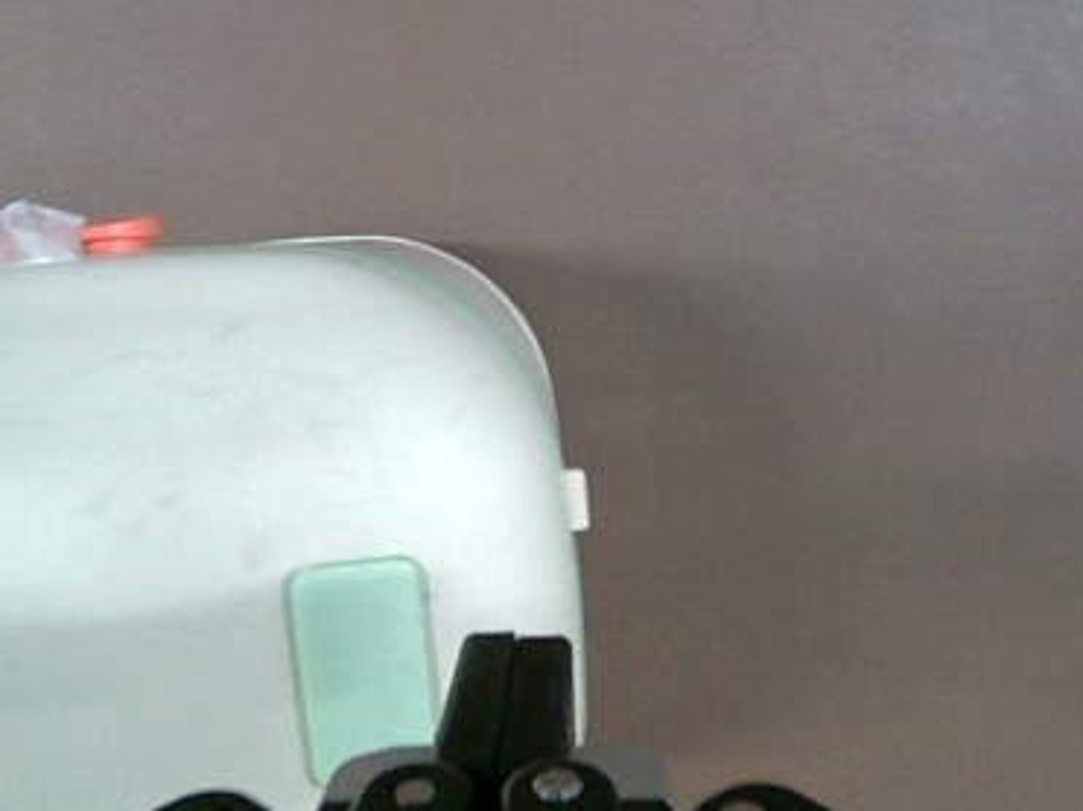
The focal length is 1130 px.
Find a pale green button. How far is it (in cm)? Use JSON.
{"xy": [360, 666], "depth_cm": 21.2}
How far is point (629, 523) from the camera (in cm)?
39.8
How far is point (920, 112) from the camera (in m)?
0.389
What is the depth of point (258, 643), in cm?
21.0
